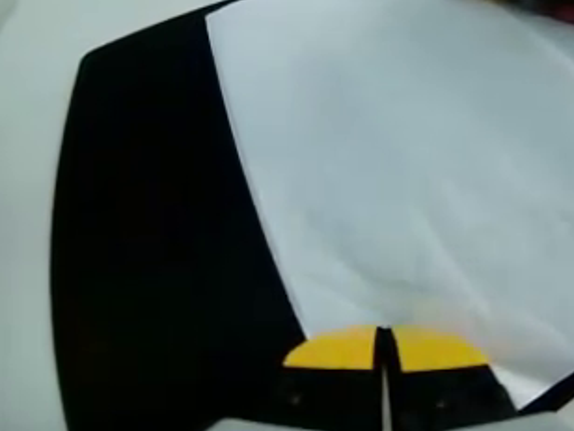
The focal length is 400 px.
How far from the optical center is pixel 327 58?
0.206 meters

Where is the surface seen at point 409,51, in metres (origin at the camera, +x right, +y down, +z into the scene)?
(0.066, -0.091, 0.196)

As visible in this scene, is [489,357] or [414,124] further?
[414,124]

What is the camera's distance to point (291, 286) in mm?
143

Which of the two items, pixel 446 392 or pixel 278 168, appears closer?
pixel 446 392

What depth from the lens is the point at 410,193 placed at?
0.151 meters

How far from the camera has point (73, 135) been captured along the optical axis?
21.8cm

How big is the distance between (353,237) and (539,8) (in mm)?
203

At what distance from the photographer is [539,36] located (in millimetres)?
178

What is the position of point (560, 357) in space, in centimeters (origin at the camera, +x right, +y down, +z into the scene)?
(8.7, 5.3, 10.4)

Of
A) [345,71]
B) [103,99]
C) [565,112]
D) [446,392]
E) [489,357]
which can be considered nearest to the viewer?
[446,392]

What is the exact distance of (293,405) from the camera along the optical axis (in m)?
0.075

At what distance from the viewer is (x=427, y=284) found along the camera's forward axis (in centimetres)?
13.1

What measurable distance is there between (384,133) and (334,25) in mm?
99

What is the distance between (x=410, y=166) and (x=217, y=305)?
3.79 inches

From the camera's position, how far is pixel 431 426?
6.3 cm

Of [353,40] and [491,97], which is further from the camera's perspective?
[353,40]

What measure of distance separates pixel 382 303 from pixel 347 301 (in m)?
0.012

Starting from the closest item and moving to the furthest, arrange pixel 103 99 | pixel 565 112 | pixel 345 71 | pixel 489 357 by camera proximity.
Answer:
pixel 489 357 → pixel 565 112 → pixel 345 71 → pixel 103 99

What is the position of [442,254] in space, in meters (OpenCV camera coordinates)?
(0.055, 0.015, 0.135)

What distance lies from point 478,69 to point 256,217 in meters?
0.135

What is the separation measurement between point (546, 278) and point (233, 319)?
0.114 metres

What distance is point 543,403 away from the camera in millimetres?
99
